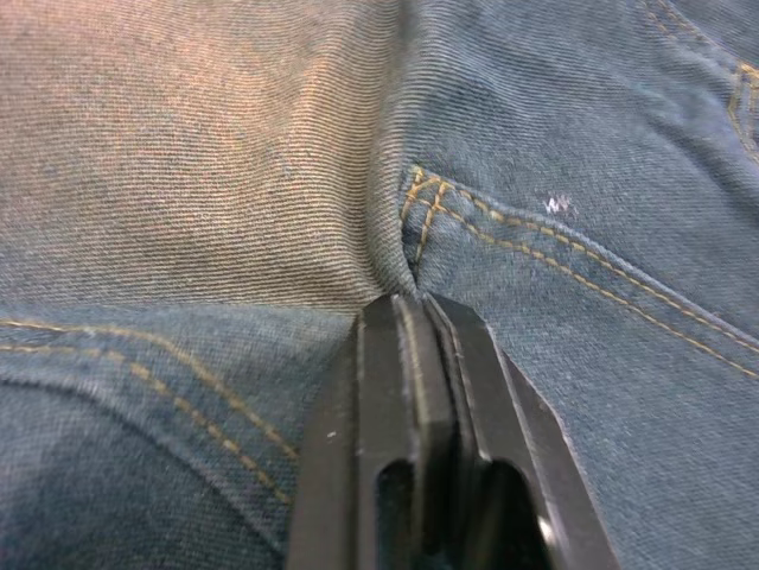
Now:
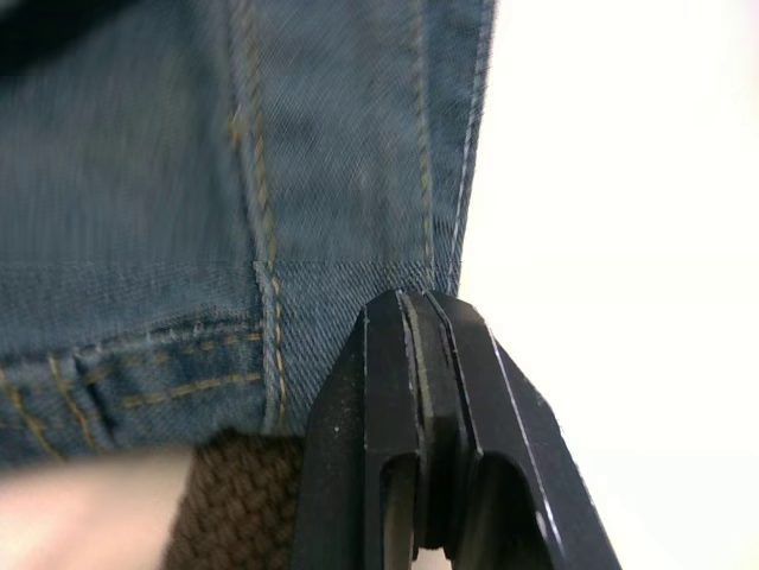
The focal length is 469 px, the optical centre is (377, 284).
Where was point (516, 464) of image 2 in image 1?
on the gripper
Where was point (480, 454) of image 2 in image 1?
on the gripper
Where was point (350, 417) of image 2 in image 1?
on the gripper
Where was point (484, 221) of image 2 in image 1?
out of view
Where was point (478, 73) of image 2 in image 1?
out of view
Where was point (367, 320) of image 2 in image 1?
on the gripper
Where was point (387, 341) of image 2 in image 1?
on the gripper
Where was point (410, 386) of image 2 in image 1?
on the gripper
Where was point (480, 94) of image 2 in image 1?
out of view
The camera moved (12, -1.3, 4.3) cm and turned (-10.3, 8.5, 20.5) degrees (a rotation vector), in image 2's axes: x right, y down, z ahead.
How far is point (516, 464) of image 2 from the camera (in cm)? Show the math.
Same point in image 1: it moves with the camera, so can't triangulate
Depth: about 5.4 cm
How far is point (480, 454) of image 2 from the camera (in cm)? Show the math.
Same point in image 1: it moves with the camera, so can't triangulate
Depth: about 5.5 cm
